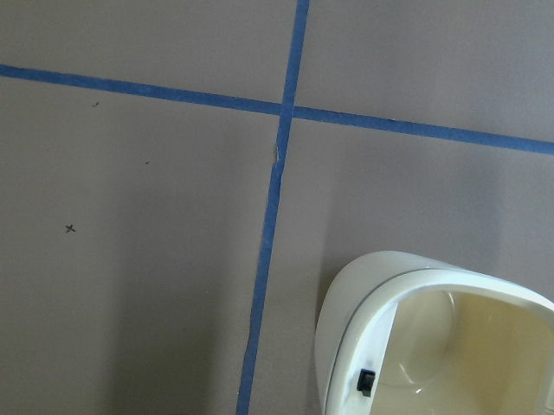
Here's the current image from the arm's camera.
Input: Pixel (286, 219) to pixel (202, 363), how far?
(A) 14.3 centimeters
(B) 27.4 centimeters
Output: A
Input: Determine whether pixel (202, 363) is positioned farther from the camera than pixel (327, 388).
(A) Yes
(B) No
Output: A
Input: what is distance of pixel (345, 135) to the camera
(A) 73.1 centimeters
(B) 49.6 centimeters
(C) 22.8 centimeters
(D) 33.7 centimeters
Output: D
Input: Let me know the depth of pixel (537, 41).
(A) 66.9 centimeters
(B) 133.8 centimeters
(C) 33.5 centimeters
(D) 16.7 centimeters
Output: C
